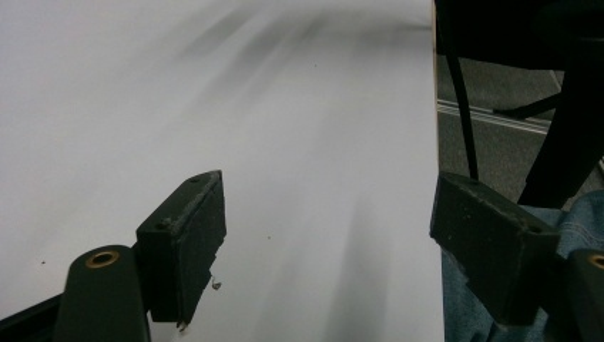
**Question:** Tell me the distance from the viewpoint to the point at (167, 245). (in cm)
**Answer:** roughly 6.5 centimetres

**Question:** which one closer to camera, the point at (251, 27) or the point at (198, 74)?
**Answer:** the point at (198, 74)

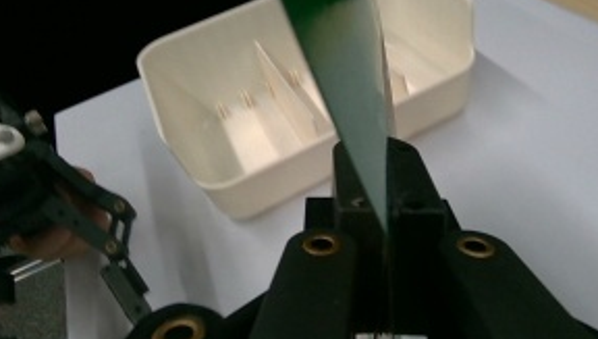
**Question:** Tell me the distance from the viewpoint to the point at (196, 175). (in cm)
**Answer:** roughly 31.4 centimetres

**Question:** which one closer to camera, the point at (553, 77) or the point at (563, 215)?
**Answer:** the point at (563, 215)

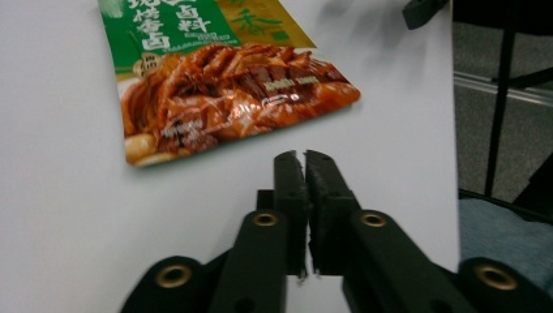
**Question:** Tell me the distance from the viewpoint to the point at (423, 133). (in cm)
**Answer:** roughly 19.9 centimetres

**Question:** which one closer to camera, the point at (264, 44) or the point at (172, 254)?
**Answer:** the point at (172, 254)

